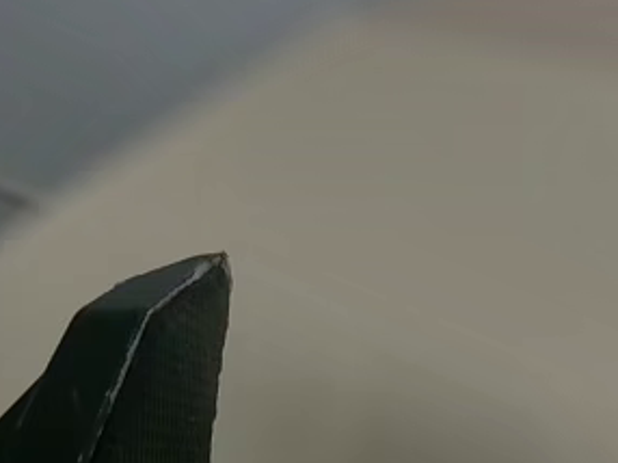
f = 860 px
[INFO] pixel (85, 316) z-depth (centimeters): 7.9
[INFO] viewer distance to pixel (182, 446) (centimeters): 8.4
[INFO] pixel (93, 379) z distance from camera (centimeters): 7.0
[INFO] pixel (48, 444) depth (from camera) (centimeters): 6.5
